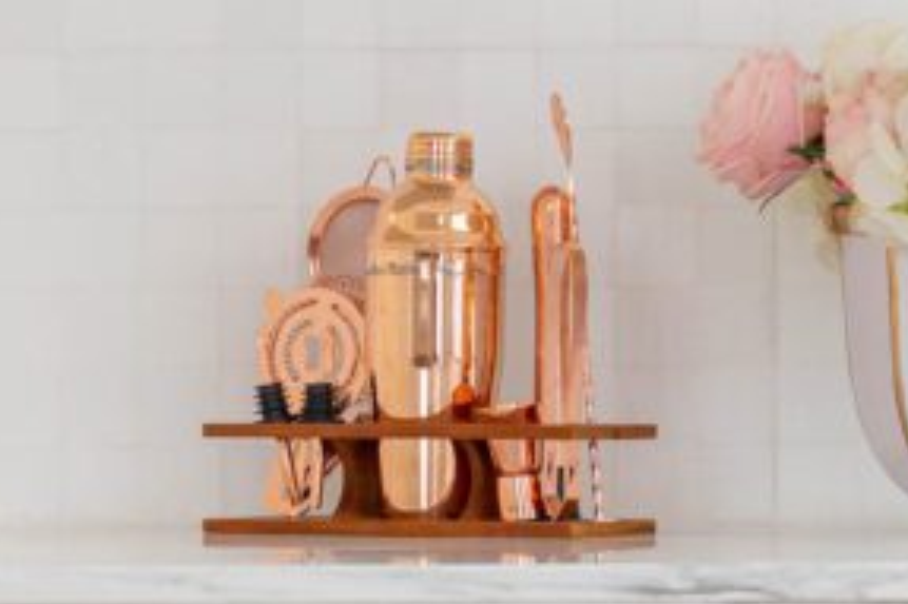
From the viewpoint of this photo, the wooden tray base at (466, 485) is 215 centimeters away.
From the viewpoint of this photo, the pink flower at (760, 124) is 212 centimeters away.
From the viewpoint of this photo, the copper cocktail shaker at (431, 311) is 215 centimeters away.
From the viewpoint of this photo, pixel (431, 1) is 229 centimeters away.
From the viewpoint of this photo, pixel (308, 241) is 226 centimeters away.
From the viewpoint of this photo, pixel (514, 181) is 229 centimeters away.
